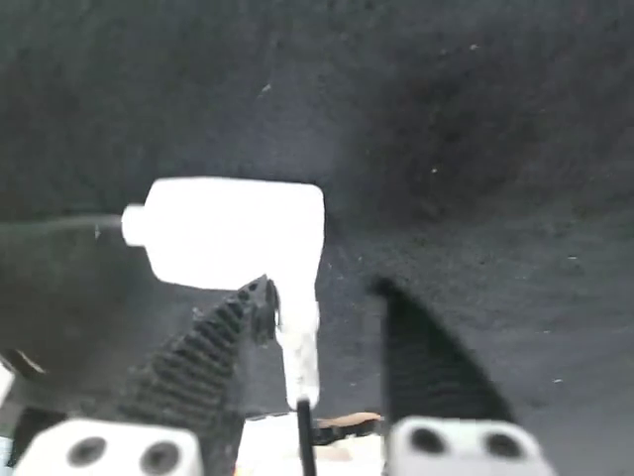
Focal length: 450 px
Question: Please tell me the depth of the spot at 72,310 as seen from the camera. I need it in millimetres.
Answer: ~180 millimetres

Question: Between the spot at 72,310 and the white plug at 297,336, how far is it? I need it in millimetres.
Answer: ~108 millimetres

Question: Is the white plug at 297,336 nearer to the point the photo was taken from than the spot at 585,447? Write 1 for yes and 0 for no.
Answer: 1

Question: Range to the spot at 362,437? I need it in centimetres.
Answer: ~25.3 centimetres

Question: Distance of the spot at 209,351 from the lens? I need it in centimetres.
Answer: ~9.7 centimetres

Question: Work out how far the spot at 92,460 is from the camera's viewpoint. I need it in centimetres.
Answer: ~7.2 centimetres

